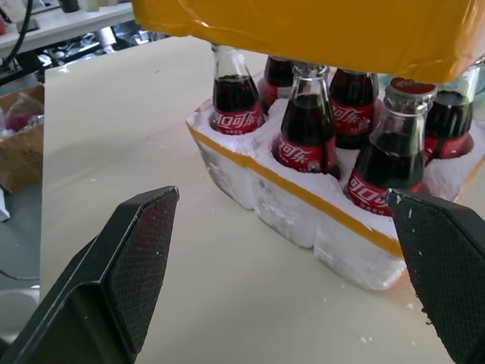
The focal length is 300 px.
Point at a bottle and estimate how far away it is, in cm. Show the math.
Position in the image: (391, 161)
Opposite edges: (370, 136), (424, 156)
Apparent size = sqrt((424 - 370)**2 + (156 - 136)**2) = 58 px
Real size ~ 3.8 cm
Distance from the camera = focal length * real size / apparent size = 300 * 3.8 / 58 = 19.7 cm
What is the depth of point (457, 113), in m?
0.236
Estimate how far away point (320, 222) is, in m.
0.243
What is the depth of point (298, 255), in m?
0.305
